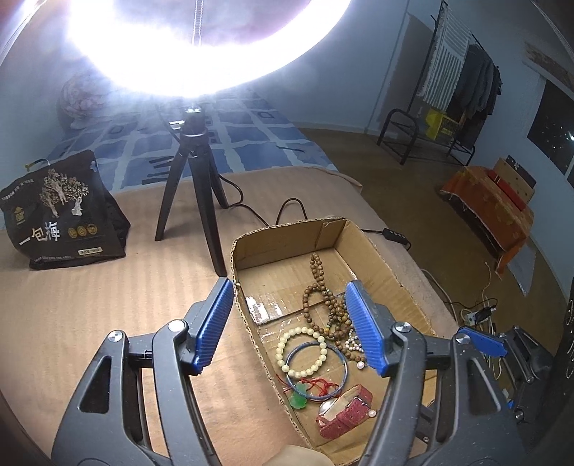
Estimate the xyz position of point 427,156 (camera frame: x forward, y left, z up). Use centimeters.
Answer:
(184.6, -142.2, 70.7)

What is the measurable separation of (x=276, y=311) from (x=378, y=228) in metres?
0.266

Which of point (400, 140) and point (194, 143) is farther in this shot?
point (400, 140)

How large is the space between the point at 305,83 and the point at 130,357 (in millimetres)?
1734

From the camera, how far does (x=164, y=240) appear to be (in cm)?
29.4

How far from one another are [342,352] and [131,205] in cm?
40.5

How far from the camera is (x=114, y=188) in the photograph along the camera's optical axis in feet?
1.187

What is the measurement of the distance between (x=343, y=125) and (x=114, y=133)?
1.728m

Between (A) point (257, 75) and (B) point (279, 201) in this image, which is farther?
(B) point (279, 201)

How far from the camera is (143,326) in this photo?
0.200m

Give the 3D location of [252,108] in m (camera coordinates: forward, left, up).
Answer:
(0.839, 0.151, 0.502)

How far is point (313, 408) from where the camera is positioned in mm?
169

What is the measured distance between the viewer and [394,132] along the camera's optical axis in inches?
75.98

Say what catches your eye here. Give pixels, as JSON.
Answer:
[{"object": "pale bead bracelet", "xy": [302, 353]}, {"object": "metal bangle", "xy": [342, 372]}]

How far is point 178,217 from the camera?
1.086 ft

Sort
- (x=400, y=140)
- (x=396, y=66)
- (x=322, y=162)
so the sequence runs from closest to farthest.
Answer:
(x=322, y=162), (x=396, y=66), (x=400, y=140)

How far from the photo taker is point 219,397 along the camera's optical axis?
16.8 cm

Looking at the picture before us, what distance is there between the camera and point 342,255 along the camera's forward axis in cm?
32.2
